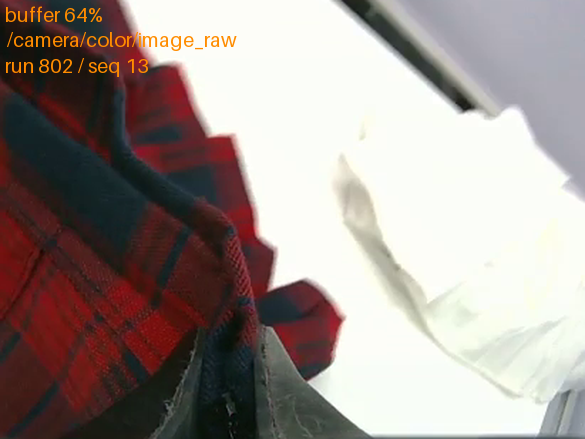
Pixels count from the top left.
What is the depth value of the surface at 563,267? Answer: 50.8 cm.
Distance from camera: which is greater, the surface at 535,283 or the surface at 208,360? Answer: The surface at 535,283.
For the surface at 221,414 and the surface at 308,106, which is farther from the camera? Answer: The surface at 308,106.
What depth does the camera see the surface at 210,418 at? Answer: 11.6 cm.
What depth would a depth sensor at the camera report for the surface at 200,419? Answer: 10.2 cm.
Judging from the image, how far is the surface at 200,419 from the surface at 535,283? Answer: 46.0 cm.
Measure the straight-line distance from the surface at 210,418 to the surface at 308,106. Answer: 44.3 cm.
